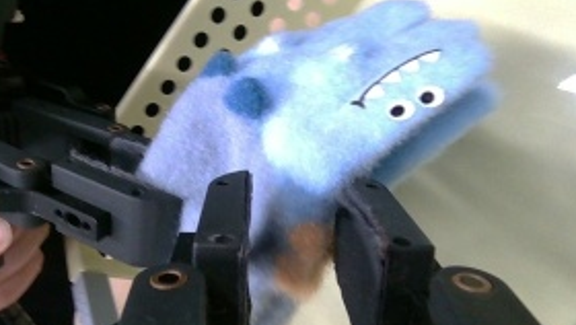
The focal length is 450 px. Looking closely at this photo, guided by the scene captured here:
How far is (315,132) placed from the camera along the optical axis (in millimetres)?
118

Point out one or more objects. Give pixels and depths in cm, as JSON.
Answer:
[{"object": "glove", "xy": [328, 101], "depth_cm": 12.2}]

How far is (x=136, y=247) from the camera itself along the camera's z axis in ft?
0.404

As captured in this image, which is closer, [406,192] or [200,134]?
[200,134]

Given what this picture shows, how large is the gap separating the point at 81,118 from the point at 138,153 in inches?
1.35

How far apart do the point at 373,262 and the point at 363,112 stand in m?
0.055

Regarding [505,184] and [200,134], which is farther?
[505,184]

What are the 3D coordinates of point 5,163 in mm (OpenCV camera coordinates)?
(-82, 0, 122)

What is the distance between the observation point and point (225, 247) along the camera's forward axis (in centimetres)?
7.0

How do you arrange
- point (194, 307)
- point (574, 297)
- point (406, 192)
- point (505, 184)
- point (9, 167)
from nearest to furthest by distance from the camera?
point (194, 307) < point (9, 167) < point (574, 297) < point (505, 184) < point (406, 192)

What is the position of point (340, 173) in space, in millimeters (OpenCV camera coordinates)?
(13, 3, 114)

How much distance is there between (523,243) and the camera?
6.51 inches

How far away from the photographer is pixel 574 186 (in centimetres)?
16.2

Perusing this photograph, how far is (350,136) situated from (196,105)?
48 millimetres

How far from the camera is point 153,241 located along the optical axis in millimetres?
122

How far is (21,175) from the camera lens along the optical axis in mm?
121

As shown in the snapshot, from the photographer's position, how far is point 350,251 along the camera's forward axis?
8.5cm

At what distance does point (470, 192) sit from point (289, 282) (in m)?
0.101
